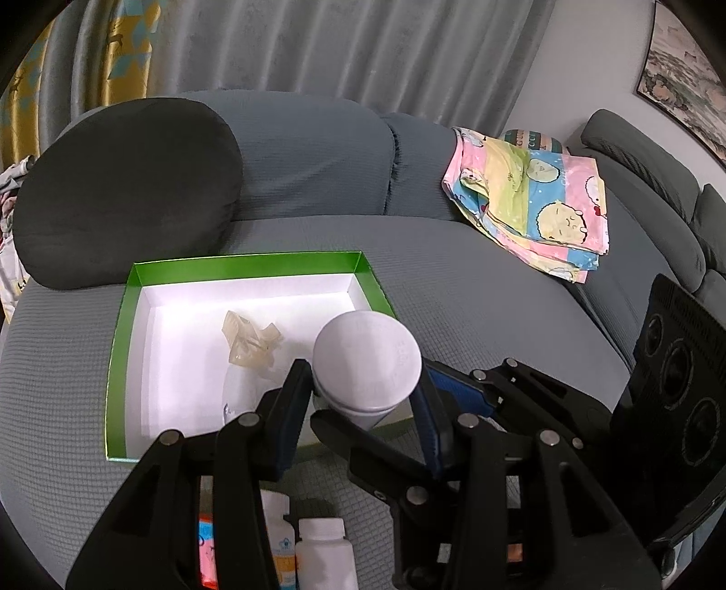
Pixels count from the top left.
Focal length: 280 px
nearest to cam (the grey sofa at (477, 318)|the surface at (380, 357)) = surface at (380, 357)
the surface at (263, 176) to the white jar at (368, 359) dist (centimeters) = 45.2
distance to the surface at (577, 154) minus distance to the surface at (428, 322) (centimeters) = 48.2
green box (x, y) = (245, 263)
